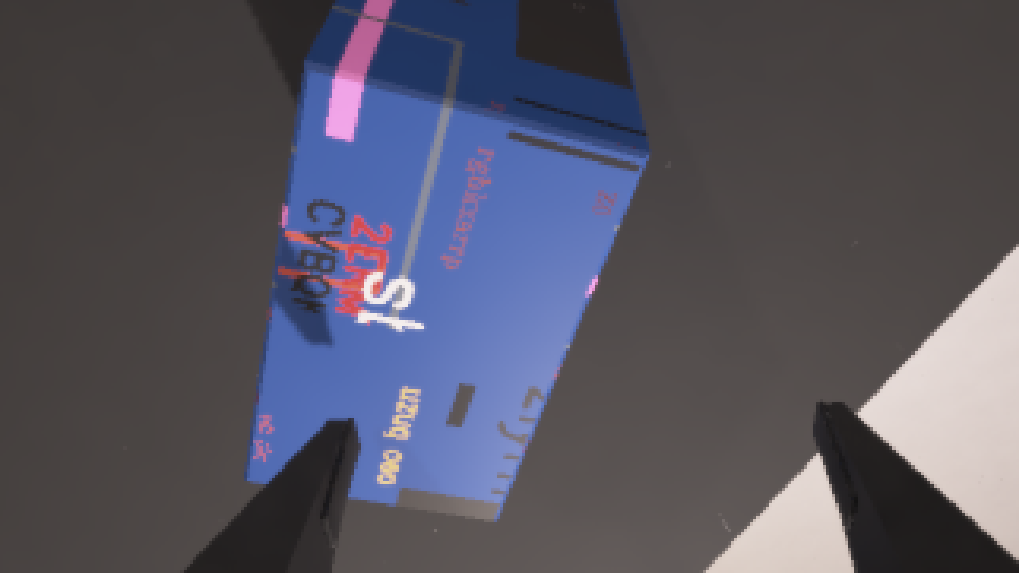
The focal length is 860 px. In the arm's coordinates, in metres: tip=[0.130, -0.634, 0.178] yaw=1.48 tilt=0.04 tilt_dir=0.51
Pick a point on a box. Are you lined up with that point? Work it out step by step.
Box: at (447, 204)
Going straight down, the gripper lands at: (566, 122)
Error right in the image ≈ -0.019 m
Error up in the image ≈ 0.038 m (measured parallel to the ground, though from here the point appears below the landing spot)
Image right, in the arm's axes = (cos(yaw), sin(yaw)) = (cos(1.48), sin(1.48)) = (0.091, 0.996)
Image up, in the arm's axes = (-sin(yaw), cos(yaw)) = (-0.996, 0.091)
Move = error right × image right + error up × image up = -0.019 × (0.091, 0.996) + 0.038 × (-0.996, 0.091) = (-0.040, -0.015) m
Target = tip + move = (0.130, -0.634) + (-0.040, -0.015) = (0.090, -0.649) m
Length of the move = √((-0.040)² + (-0.015)²) = 0.043 m
Lined up (within 0.02 m)? 0.043 ≥ 0.02, so no
